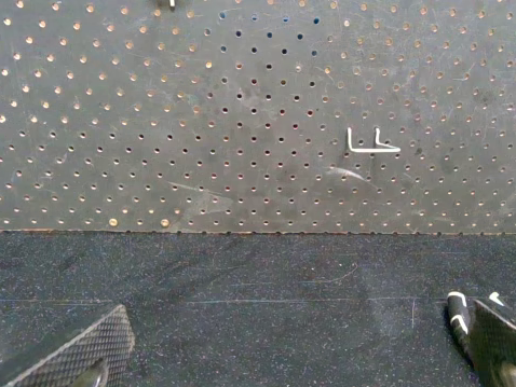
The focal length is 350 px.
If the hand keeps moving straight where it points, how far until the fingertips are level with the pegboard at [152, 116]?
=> Approximately 235 mm
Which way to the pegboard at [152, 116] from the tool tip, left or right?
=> Left
